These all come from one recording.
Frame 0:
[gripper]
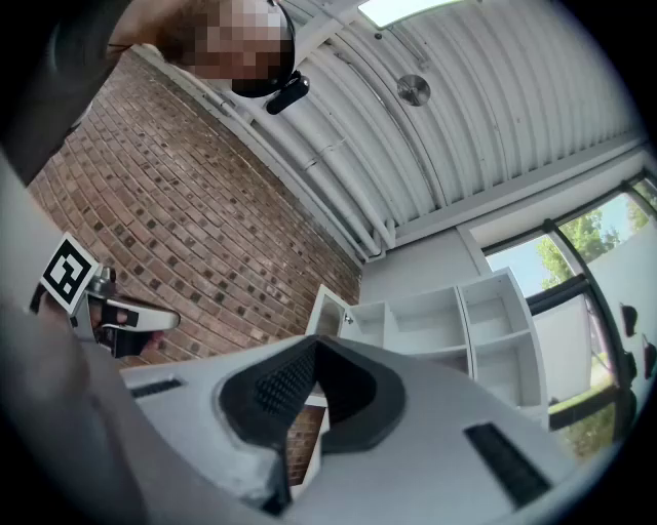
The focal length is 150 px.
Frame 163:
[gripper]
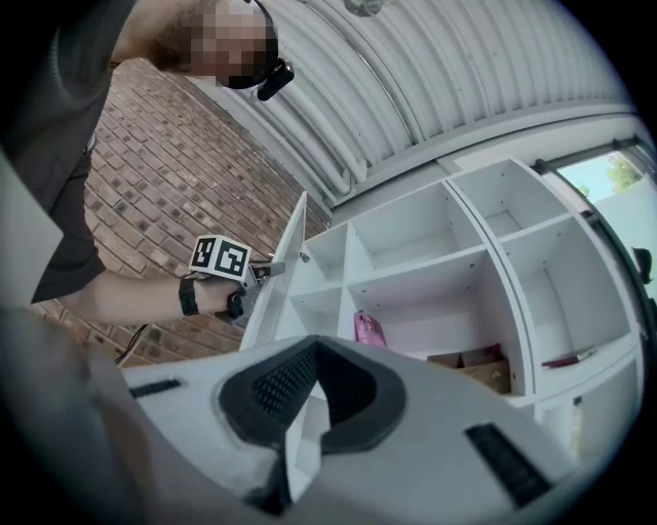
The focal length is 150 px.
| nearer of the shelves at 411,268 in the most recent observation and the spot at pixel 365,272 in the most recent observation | the shelves at 411,268 in the most recent observation |
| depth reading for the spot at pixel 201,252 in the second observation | 220 mm |
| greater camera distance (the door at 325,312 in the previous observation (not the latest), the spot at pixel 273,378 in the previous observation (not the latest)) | the door at 325,312 in the previous observation (not the latest) |
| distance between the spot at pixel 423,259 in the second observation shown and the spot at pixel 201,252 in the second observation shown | 724 mm |
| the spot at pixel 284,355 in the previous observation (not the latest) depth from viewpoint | 80 mm |
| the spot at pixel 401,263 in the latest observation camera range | 649 mm |
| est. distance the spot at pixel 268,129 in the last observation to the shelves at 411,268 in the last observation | 1166 mm |
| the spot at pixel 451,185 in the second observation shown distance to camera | 395 mm |
